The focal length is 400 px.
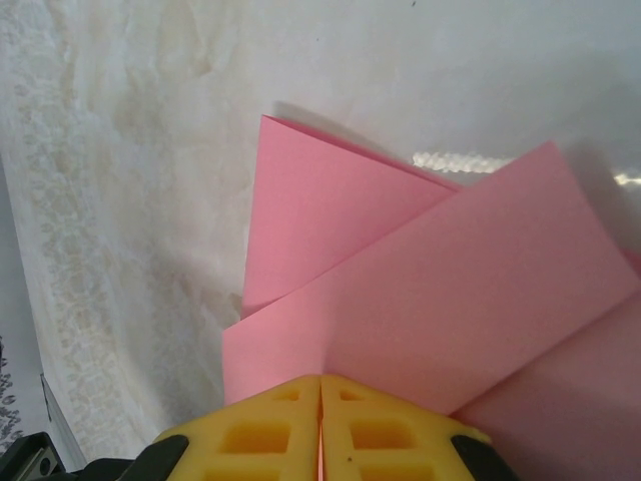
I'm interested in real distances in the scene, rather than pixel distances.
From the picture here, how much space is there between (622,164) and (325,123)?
51 mm

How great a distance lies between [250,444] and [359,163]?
0.055 meters

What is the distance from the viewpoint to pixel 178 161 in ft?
0.427

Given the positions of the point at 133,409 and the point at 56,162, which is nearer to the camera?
the point at 133,409

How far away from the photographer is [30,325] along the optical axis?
0.526 meters

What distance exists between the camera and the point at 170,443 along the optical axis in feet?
0.200

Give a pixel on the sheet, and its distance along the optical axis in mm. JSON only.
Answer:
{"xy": [451, 281], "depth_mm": 65}

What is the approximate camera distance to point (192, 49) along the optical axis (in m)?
0.112

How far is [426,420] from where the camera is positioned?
0.068 metres

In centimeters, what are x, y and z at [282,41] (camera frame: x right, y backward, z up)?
(-0.8, -8.5, 4.4)

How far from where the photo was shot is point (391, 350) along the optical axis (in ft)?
0.252

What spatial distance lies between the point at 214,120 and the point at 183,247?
4.9 cm

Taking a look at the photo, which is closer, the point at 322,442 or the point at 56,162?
the point at 322,442

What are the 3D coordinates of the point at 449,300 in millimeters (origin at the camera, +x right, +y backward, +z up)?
(21, -66, -9)

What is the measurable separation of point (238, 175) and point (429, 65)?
6.0 centimetres

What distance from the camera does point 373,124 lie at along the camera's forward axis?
2.85 inches

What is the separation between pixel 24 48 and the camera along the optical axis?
10.24 inches

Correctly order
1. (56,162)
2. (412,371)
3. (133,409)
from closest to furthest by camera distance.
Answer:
1. (412,371)
2. (133,409)
3. (56,162)

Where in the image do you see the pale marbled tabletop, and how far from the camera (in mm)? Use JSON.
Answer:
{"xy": [130, 201], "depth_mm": 169}
